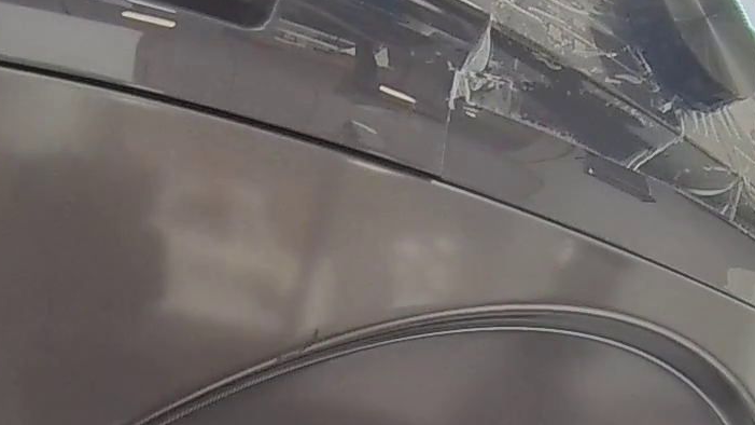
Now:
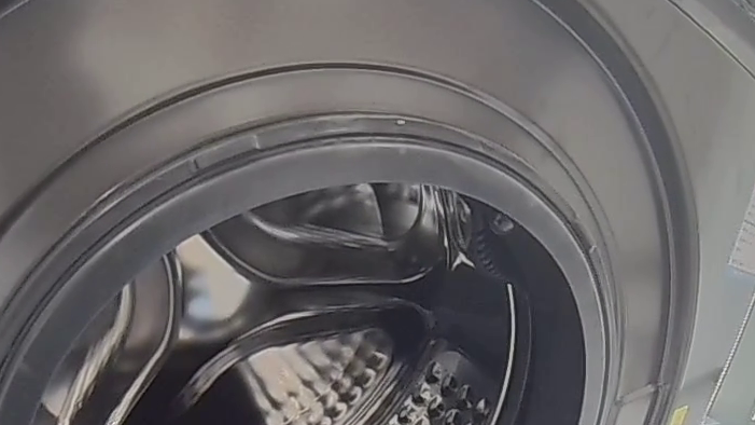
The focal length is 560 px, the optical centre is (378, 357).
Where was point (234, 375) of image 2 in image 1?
out of view
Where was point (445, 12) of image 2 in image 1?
[559, 396]
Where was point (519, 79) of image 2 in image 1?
out of view
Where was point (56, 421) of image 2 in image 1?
out of view
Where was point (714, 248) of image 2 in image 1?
out of view
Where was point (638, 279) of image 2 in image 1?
out of view
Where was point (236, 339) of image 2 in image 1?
out of view
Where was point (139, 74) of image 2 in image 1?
out of view
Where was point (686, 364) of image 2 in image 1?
out of view
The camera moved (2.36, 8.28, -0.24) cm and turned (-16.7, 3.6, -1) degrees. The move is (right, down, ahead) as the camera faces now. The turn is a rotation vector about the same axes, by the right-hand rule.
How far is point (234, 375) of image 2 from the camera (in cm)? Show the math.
Match in image 1: out of view, so can't triangulate
Depth ≈ 51.7 cm
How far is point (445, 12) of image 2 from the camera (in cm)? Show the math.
Match in image 1: (559, 396)
Lens distortion: too large to triangulate
Depth ≈ 17.7 cm
